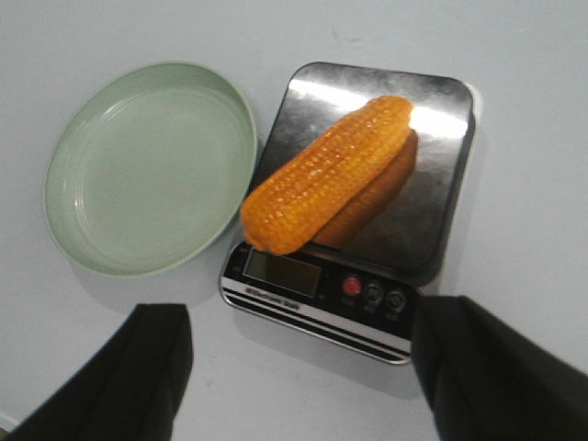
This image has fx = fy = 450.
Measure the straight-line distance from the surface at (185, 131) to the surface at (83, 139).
10.0 centimetres.

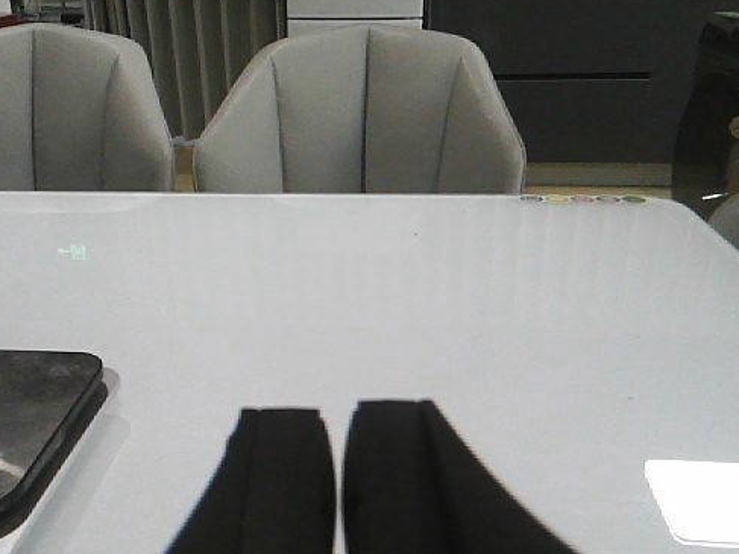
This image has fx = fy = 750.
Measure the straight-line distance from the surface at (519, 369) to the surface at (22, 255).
48.4 centimetres.

